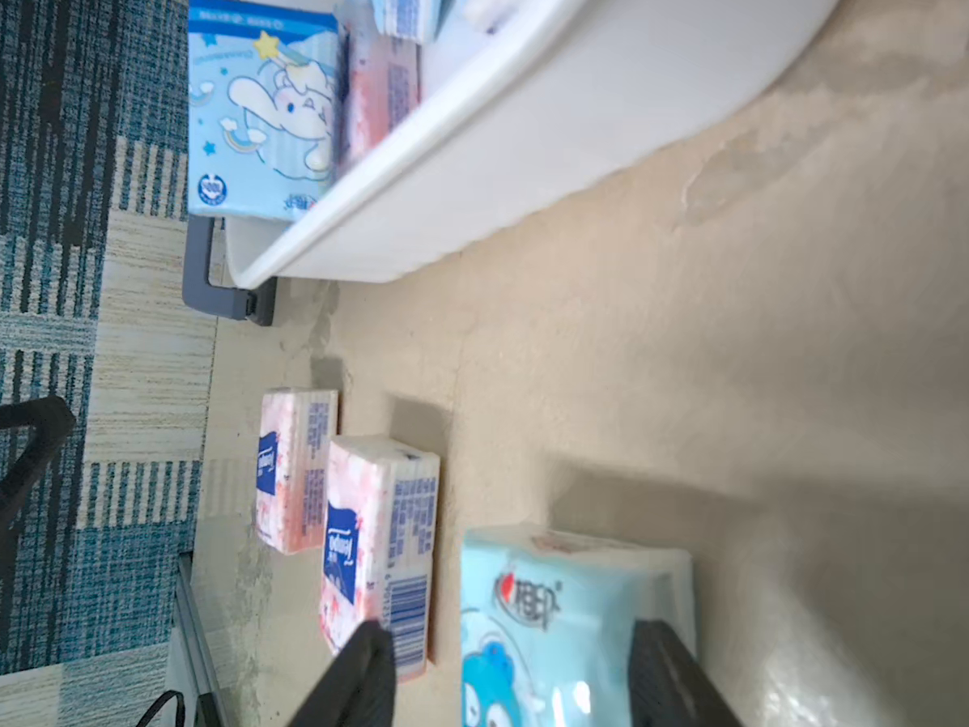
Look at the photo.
1. Robot self-check: advance 70 mm in gripper direction; still short of the cartoon-printed blue packet seen at 262,54? Yes or no?
yes
2. How do I reposition the tool tip sideways and up or down so it's aimed at the cartoon-printed blue packet seen at 262,54? Give it in millimeters. Use signs: + is right and up.
[-95, +87]
